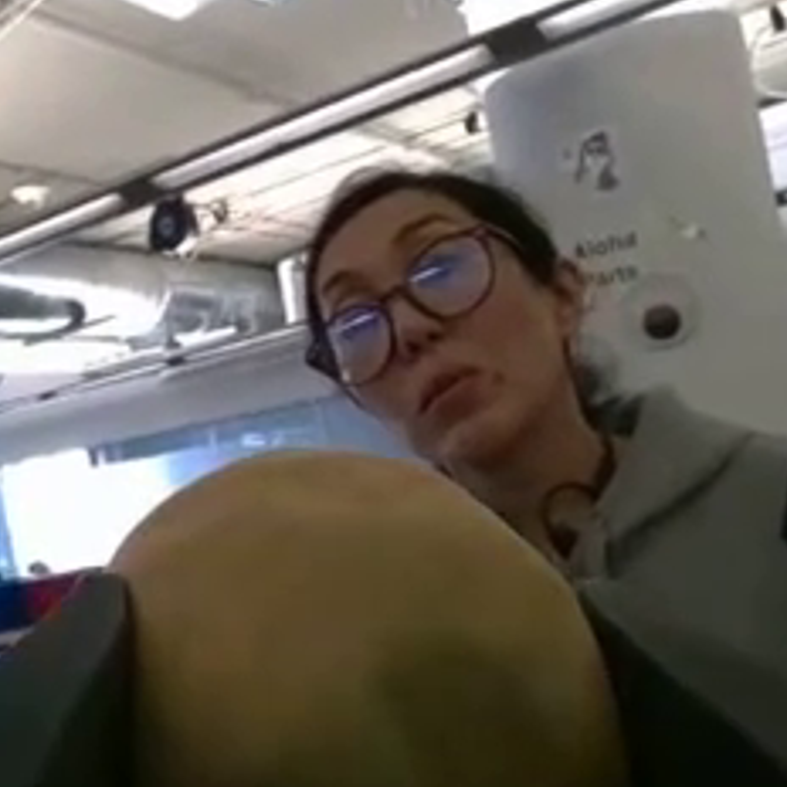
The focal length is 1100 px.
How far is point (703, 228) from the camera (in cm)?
268.8
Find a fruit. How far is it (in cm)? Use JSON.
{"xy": [374, 751], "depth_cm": 8.4}
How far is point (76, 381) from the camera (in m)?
5.656
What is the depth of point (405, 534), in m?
0.094
